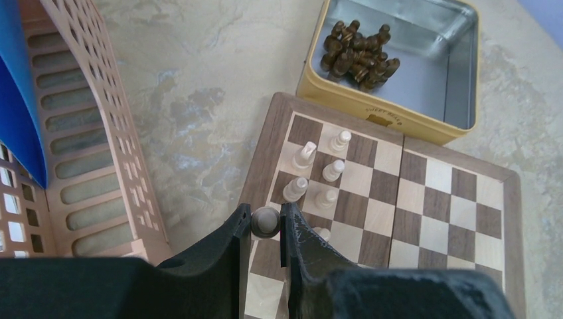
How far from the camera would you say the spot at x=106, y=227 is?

24.2 cm

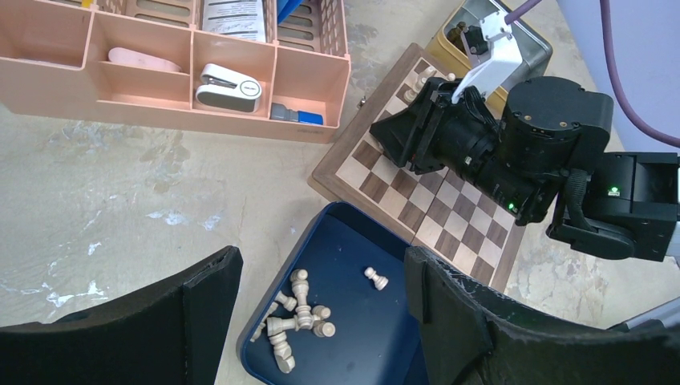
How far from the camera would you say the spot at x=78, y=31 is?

31.4 cm

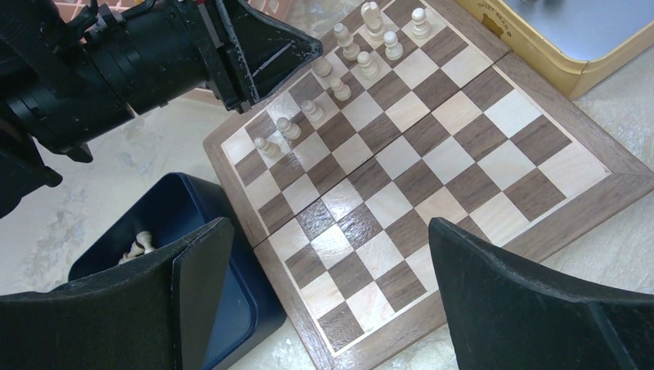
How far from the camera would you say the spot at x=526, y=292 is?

7.5 cm

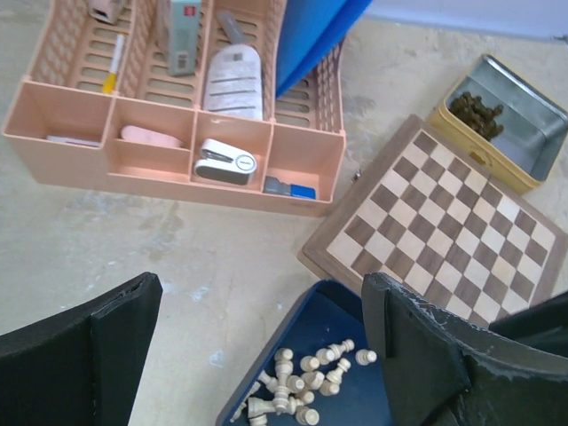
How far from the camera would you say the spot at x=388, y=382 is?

12.1 cm

